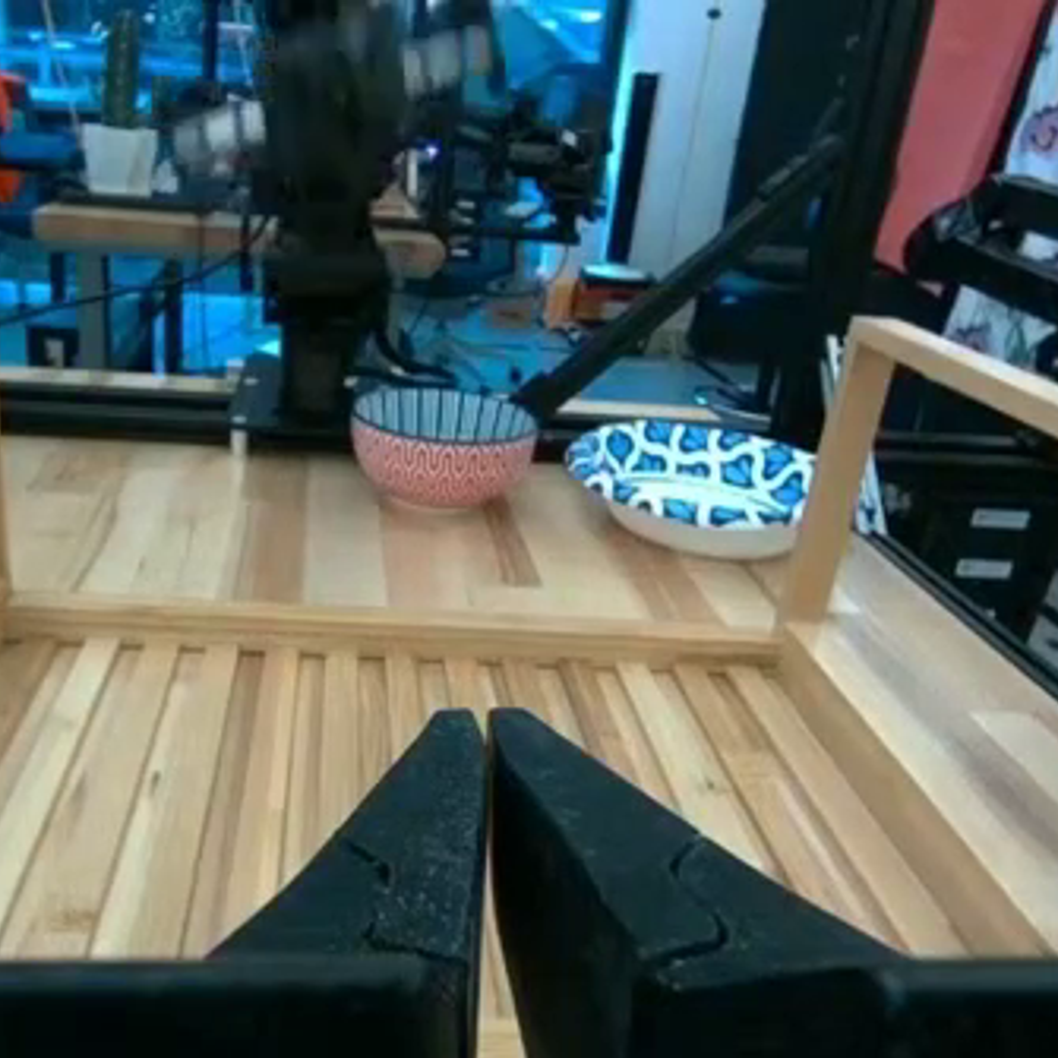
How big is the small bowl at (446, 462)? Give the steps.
Real span ~ 10.9 cm
Edges: (355, 450), (532, 450)
Apparent span = 532 - 355 = 177 px
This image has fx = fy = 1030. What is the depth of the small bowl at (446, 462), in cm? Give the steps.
Depth = focal length * real span / apparent span = 1030 * 10.9 / 177 = 63.4 cm
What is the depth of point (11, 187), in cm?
443.1
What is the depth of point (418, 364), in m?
0.731
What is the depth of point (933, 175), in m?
3.340
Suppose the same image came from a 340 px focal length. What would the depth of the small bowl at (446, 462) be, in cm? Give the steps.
Depth = focal length * real span / apparent span = 340 * 10.9 / 177 = 20.9 cm
